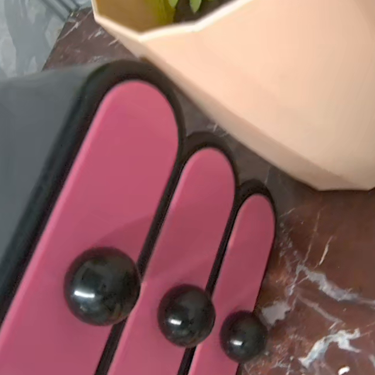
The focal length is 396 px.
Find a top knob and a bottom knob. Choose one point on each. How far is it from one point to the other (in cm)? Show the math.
Top knob: at (102, 288), depth ≈ 15.6 cm
Bottom knob: at (242, 335), depth ≈ 24.0 cm
Offset in the image plane ≈ 7.2 cm
Depth offset = 24.0 - 15.6 = 8.4 cm
Distance = sqrt(offset in the image plane^2 + depth offset^2) = sqrt(7.2^2 + 8.4^2) = 11.1 cm
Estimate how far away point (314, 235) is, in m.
0.285
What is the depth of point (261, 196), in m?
0.273
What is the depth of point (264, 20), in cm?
13.6
